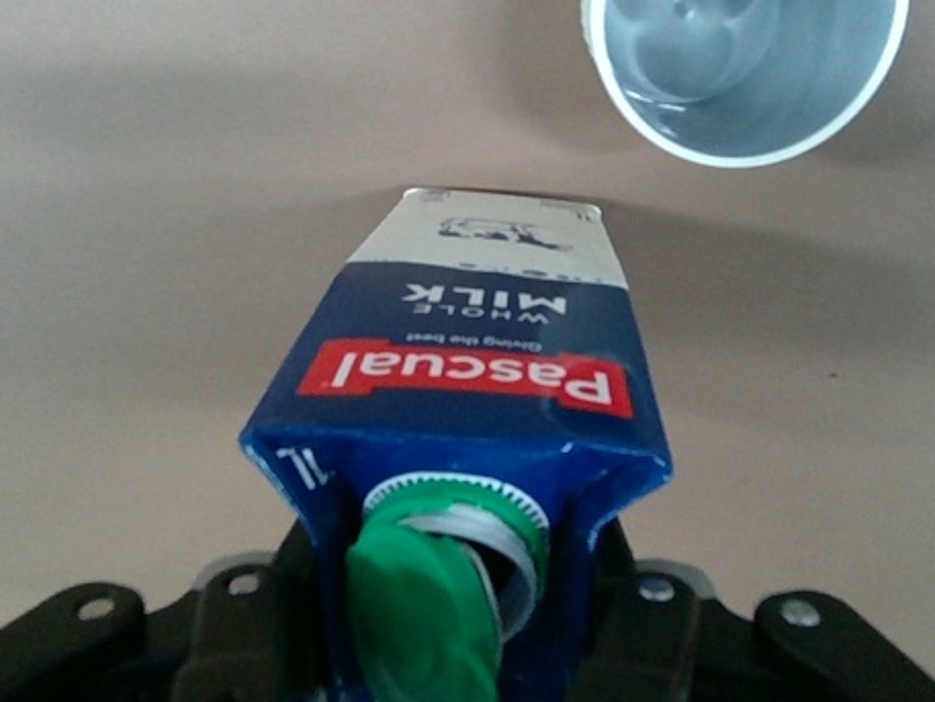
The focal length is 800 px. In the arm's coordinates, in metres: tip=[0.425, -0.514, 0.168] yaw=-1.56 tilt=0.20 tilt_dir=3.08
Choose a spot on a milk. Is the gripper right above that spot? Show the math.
Milk: pixel (465, 365)
Spot straight below the gripper: (494, 282)
Gap right in the picture: about 0.003 m
Gap up in the picture: about 0.047 m (as if seen from straight overhead; perspective puts the point's pixel below the landing spot)
Picture right, in the arm's axes = (cos(yaw), sin(yaw)) = (cos(-1.56), sin(-1.56)) = (0.011, -1.000)
Picture up, in the arm's axes = (-sin(yaw), cos(yaw)) = (1.000, 0.011)
Move = gap right * picture right + gap up * picture up = 0.003 * (0.011, -1.000) + 0.047 * (1.000, 0.011) = (0.047, -0.002) m
New position = tip + move = (0.425, -0.514) + (0.047, -0.002) = (0.472, -0.516) m
Length of the move = sqrt(0.047^2 + (-0.002)^2) = 0.047 m
Lined up (within 0.02 m)? 0.047 >= 0.02, so no
